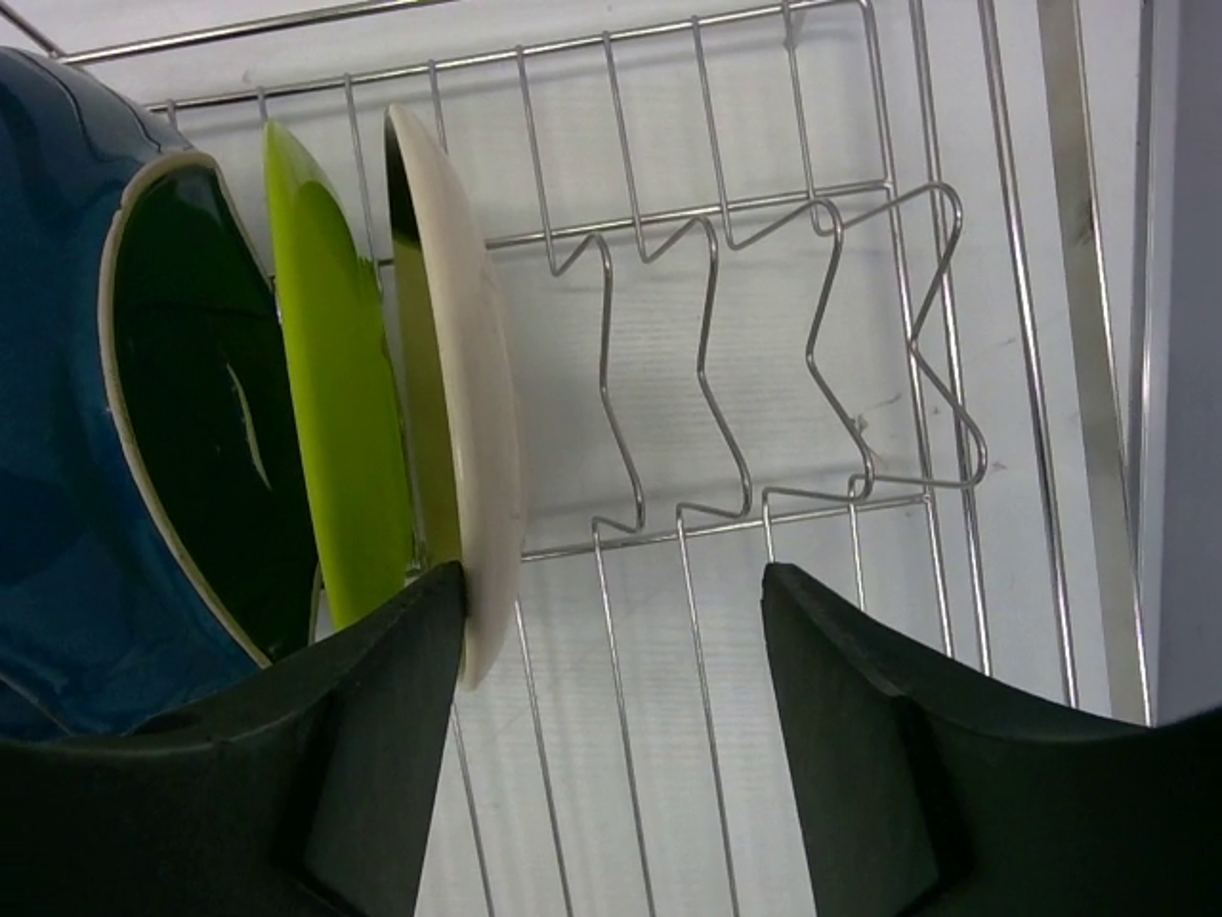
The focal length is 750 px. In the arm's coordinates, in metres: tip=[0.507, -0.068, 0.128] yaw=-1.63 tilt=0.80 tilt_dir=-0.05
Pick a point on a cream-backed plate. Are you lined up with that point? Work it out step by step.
Cream-backed plate: pixel (466, 381)
Spot straight below the gripper: (617, 512)
Gap right in the picture ≈ -0.026 m
Gap up in the picture ≈ 0.040 m
Picture right, in the arm's axes = (cos(yaw), sin(yaw)) = (cos(-1.63), sin(-1.63)) = (-0.059, -0.998)
Picture up, in the arm's axes = (-sin(yaw), cos(yaw)) = (0.998, -0.059)
Move = gap right * picture right + gap up * picture up = -0.026 * (-0.059, -0.998) + 0.040 * (0.998, -0.059) = (0.041, 0.024) m
New position = tip + move = (0.507, -0.068) + (0.041, 0.024) = (0.548, -0.044) m
Length of the move = sqrt(0.041^2 + 0.024^2) = 0.048 m
Lined up (within 0.02 m)? 0.048 >= 0.02, so no
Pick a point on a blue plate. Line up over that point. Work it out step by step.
Blue plate: pixel (58, 497)
Spot straight below the gripper: (617, 512)
Gap right in the picture ≈ -0.114 m
Gap up in the picture ≈ 0.016 m
Picture right, in the arm's axes = (cos(yaw), sin(yaw)) = (cos(-1.63), sin(-1.63)) = (-0.059, -0.998)
Picture up, in the arm's axes = (-sin(yaw), cos(yaw)) = (0.998, -0.059)
Move = gap right * picture right + gap up * picture up = -0.114 * (-0.059, -0.998) + 0.016 * (0.998, -0.059) = (0.023, 0.113) m
New position = tip + move = (0.507, -0.068) + (0.023, 0.113) = (0.530, 0.045) m
Length of the move = sqrt(0.023^2 + 0.113^2) = 0.115 m
Already lined up (within 0.02 m)? 0.115 >= 0.02, so no
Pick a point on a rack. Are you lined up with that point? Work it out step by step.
Rack: pixel (764, 207)
Spot straight below the gripper: (617, 512)
Gap right in the picture ≈ 0.055 m
Gap up in the picture ≈ 0.112 m
Picture right, in the arm's axes = (cos(yaw), sin(yaw)) = (cos(-1.63), sin(-1.63)) = (-0.059, -0.998)
Picture up, in the arm's axes = (-sin(yaw), cos(yaw)) = (0.998, -0.059)
Move = gap right * picture right + gap up * picture up = 0.055 * (-0.059, -0.998) + 0.112 * (0.998, -0.059) = (0.109, -0.061) m
New position = tip + move = (0.507, -0.068) + (0.109, -0.061) = (0.616, -0.129) m
Length of the move = sqrt(0.109^2 + (-0.061)^2) = 0.125 m
Lined up (within 0.02 m)? 0.125 >= 0.02, so no
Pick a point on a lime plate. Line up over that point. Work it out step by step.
Lime plate: pixel (335, 381)
Spot straight below the gripper: (617, 512)
Gap right in the picture ≈ -0.058 m
Gap up in the picture ≈ 0.041 m
Picture right, in the arm's axes = (cos(yaw), sin(yaw)) = (cos(-1.63), sin(-1.63)) = (-0.059, -0.998)
Picture up, in the arm's axes = (-sin(yaw), cos(yaw)) = (0.998, -0.059)
Move = gap right * picture right + gap up * picture up = -0.058 * (-0.059, -0.998) + 0.041 * (0.998, -0.059) = (0.044, 0.055) m
New position = tip + move = (0.507, -0.068) + (0.044, 0.055) = (0.551, -0.013) m
Length of the move = sqrt(0.044^2 + 0.055^2) = 0.070 m
Already lined up (within 0.02 m)? 0.070 >= 0.02, so no
